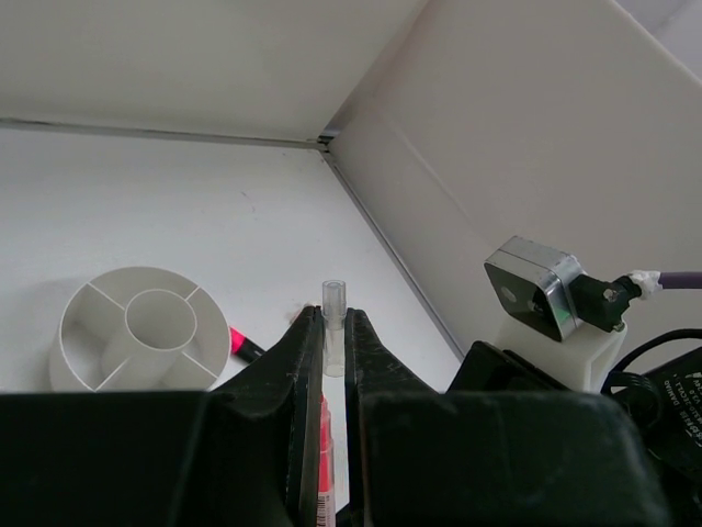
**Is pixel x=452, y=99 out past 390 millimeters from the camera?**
yes

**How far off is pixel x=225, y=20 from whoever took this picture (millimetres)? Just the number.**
594

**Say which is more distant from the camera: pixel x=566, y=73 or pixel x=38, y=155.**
pixel x=566, y=73

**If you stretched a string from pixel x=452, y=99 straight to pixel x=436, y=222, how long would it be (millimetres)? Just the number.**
239

